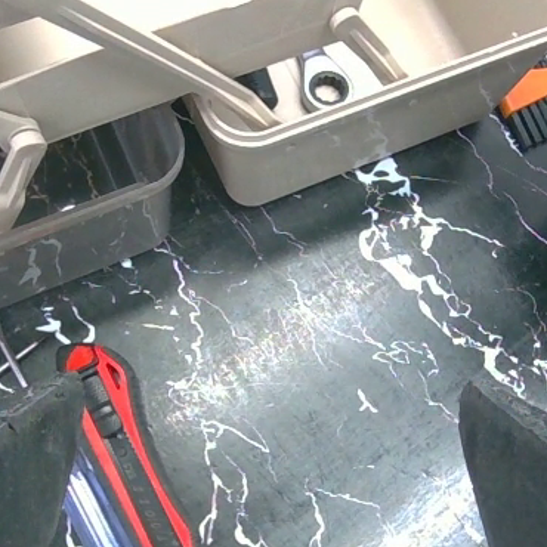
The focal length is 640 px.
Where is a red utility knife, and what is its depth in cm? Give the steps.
Position in the image: (117, 444)
Endpoints: (106, 490), (162, 469)
Apparent span = √((162 - 106)² + (490 - 469)²) = 60 px
True span ≈ 3.0 cm
Distance from the camera = focal length · true span / apparent span = 640 · 3.0 / 60 = 32.0 cm
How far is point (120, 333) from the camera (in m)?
0.370
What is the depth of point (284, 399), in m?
0.367
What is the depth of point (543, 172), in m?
0.420
